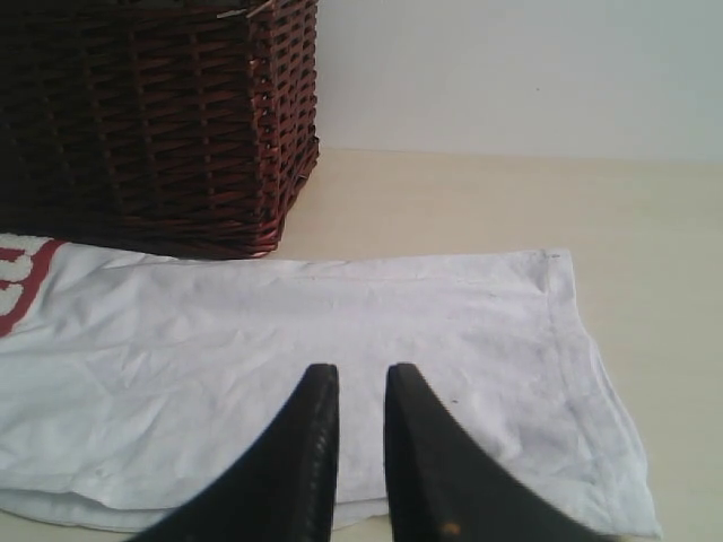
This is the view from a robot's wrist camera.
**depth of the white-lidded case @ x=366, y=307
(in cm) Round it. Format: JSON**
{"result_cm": null}

**how far is it the hem @ x=571, y=338 to the spot at pixel x=698, y=184
(in cm) Round it. Format: JSON**
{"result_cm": 31}

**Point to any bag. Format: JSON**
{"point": null}

